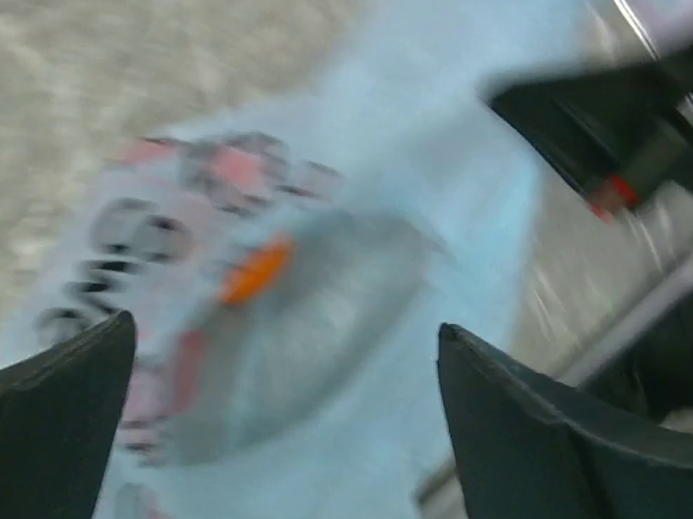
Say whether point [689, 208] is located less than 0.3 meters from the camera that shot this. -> no
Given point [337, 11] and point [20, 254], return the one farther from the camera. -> point [337, 11]
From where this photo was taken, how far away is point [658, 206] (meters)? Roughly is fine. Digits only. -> 0.52
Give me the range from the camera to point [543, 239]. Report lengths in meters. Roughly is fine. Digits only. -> 0.48
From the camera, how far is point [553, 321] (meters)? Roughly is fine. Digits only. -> 0.46
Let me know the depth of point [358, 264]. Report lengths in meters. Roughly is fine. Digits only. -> 0.42
